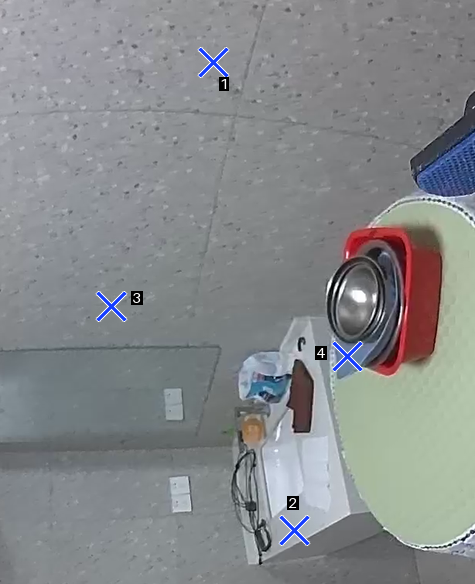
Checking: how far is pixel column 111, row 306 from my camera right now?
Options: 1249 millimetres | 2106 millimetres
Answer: 1249 millimetres
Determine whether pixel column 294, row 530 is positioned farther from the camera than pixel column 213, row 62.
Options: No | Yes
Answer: Yes
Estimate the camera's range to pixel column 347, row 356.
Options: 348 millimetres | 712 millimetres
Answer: 712 millimetres
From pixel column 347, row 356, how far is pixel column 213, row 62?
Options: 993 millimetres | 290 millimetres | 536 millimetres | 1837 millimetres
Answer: 536 millimetres
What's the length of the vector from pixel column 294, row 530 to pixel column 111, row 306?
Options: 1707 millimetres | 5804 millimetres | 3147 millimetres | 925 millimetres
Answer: 925 millimetres
